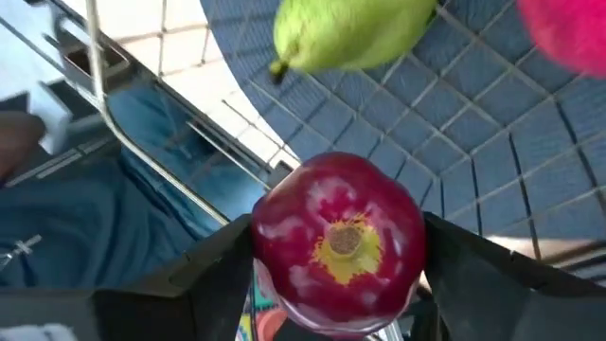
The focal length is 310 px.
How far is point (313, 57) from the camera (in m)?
0.127
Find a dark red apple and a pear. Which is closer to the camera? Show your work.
Dark red apple: at (339, 227), depth ~ 8.5 cm
Pear: at (346, 34), depth ~ 12.9 cm
Depths: 8.5 < 12.9
Answer: dark red apple
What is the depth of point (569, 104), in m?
0.161
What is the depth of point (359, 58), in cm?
14.4
